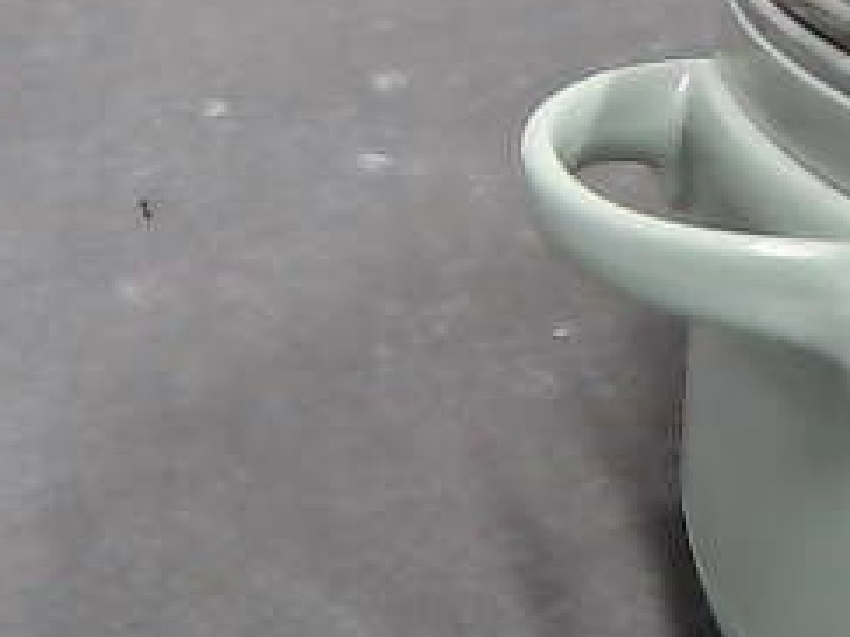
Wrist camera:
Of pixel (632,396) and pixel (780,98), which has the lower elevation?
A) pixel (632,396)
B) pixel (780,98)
A

